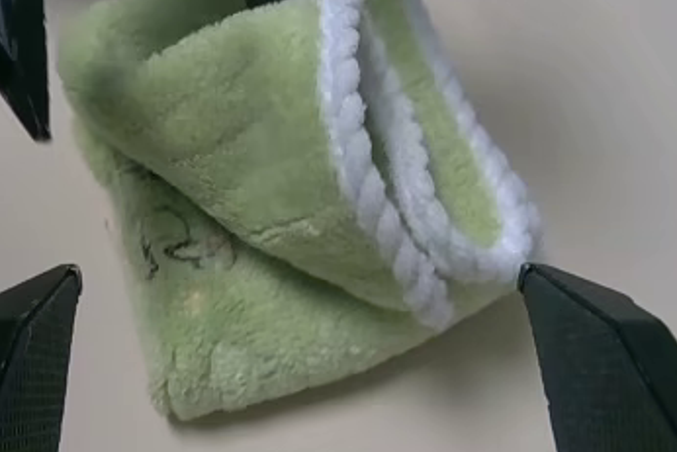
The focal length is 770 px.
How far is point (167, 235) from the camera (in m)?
0.226
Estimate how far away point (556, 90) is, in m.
0.252
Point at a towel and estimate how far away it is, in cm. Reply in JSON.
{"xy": [413, 214], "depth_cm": 19.1}
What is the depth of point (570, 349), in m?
0.109
